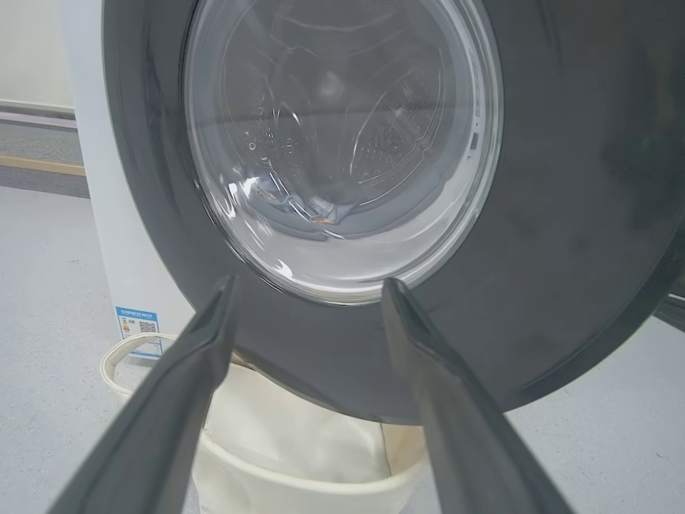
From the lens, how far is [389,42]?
0.357 m

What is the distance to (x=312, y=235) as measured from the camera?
483 mm

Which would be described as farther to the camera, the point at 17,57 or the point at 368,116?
the point at 17,57

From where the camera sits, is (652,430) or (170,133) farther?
(652,430)

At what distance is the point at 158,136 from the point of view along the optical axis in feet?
1.220

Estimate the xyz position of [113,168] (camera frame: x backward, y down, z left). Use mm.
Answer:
(-412, -109, 284)

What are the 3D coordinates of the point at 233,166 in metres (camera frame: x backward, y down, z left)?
(-0.432, -0.114, 0.138)

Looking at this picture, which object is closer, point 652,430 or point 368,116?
point 368,116

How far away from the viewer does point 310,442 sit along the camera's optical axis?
1.623ft

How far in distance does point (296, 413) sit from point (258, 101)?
0.436 metres

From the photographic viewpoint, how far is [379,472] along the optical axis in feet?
1.533

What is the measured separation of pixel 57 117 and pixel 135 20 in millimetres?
1105

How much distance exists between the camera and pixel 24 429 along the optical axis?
49.4 centimetres

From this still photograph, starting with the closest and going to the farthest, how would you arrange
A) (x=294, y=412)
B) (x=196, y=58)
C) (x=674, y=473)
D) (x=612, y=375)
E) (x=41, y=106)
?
(x=196, y=58) → (x=294, y=412) → (x=674, y=473) → (x=612, y=375) → (x=41, y=106)

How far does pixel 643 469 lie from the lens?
0.640 metres

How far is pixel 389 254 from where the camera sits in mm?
492

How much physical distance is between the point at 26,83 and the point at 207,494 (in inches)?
52.98

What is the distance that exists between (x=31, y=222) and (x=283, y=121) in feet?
3.410

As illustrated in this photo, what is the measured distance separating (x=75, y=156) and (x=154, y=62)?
964 millimetres

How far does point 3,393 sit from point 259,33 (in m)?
0.689

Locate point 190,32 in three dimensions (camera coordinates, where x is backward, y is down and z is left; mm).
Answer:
(-341, -232, 157)

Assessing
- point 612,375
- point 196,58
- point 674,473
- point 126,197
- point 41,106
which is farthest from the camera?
point 41,106

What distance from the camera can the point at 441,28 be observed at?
13.85 inches
